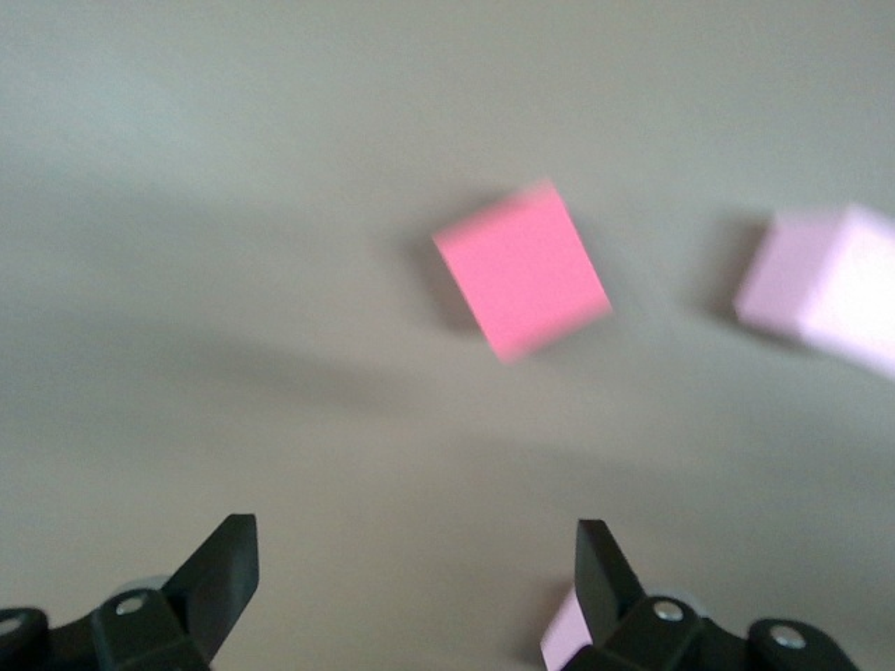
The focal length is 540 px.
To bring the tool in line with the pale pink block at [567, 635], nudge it right.
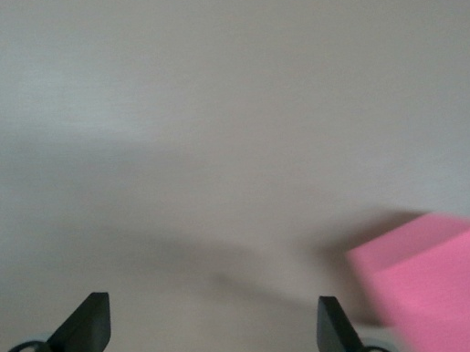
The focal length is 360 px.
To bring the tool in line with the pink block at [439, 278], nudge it right.
